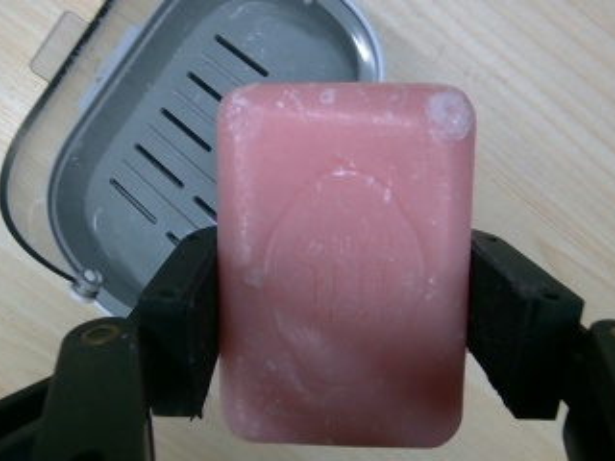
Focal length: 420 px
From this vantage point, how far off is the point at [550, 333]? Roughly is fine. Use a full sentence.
The range from the camera to the point at [550, 333] is 70 millimetres.
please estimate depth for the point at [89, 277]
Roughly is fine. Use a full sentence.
The distance from the camera to the point at [89, 277] comes out to 142 millimetres.
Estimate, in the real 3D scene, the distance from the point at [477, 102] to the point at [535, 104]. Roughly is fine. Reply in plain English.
Straight-line distance, the point at [477, 102] to the point at [535, 104]: 26 millimetres.
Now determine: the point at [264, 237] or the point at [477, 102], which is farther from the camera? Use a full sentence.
Comparing the point at [477, 102] and the point at [264, 237], the more distant object is the point at [477, 102].
